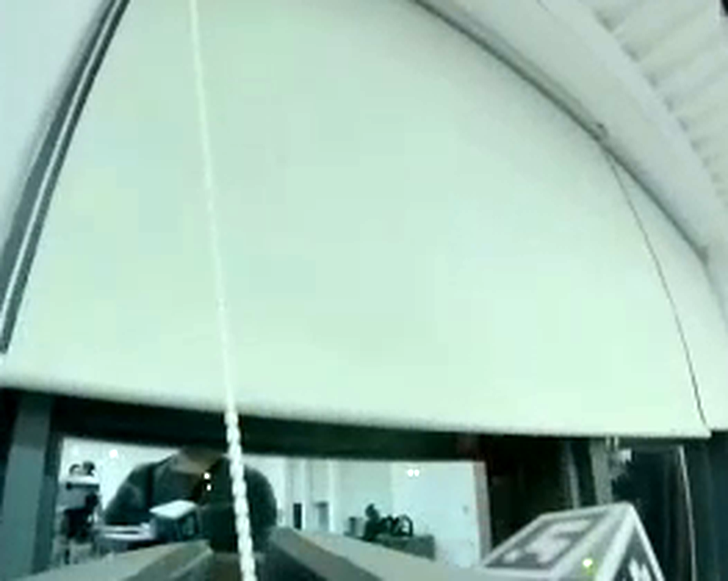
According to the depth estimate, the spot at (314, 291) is 15 inches from the camera.
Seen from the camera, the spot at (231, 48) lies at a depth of 20 inches.
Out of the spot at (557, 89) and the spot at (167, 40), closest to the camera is the spot at (167, 40).
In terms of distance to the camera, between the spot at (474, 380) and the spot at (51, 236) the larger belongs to the spot at (474, 380).
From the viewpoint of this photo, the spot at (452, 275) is 21 inches away.
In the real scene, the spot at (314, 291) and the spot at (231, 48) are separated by 14 inches, point to point.
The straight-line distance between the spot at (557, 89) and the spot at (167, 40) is 56 inches.
